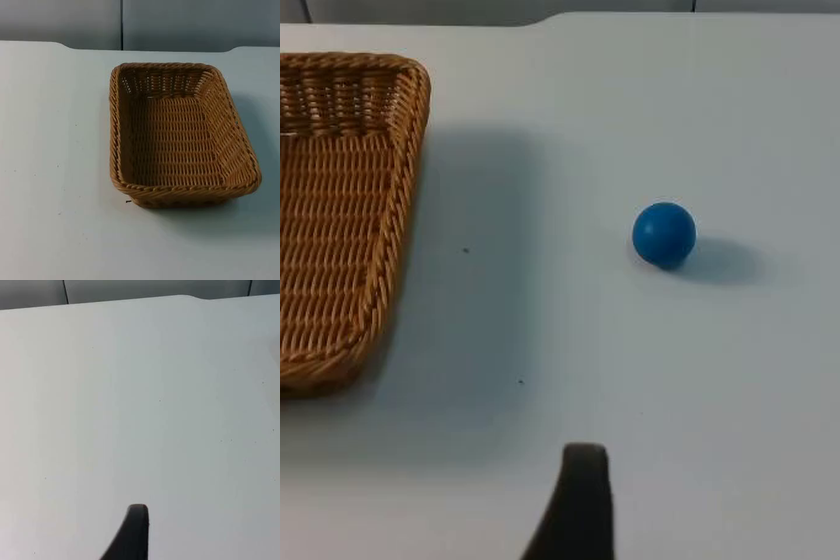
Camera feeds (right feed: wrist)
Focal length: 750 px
Q1. What's the range from the camera to the ball near (664, 234) in cm? Round it. Spell it out.
A1. Fifty centimetres.

Q2. The point at (345, 479) and the ball near (664, 234): distance in cm? Round it. Spell it out.
A2. Twenty-five centimetres.

Q3. Please tell me the depth of the point at (345, 479) as seen from the camera. Measure in cm. Round it. Spell it out.
A3. Forty-two centimetres.

Q4. Judging from the image, how far is the point at (824, 284) from the point at (675, 42) in cm? Round it. Spell it out.
A4. Thirty-one centimetres.

Q5. how far is it the point at (375, 206) to the point at (681, 473)
Measure in cm. Round it. Spell it out.
A5. Twenty-nine centimetres.

Q6. If I'm looking through this camera, how far away is the point at (681, 473) in cm? Round it. Spell it out.
A6. Forty-two centimetres.

Q7. How far are the point at (481, 509) and the point at (638, 440) from each other in cm? Round it. Spell it out.
A7. Ten centimetres.

Q8. distance from camera to the point at (824, 284) in cm? Round it. Spell it out.
A8. Fifty-two centimetres.

